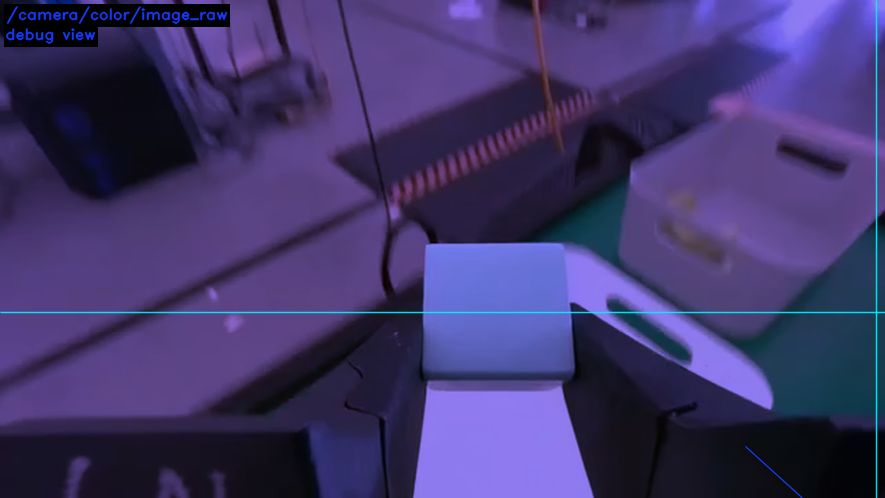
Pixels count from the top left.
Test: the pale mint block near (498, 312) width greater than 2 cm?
Yep.
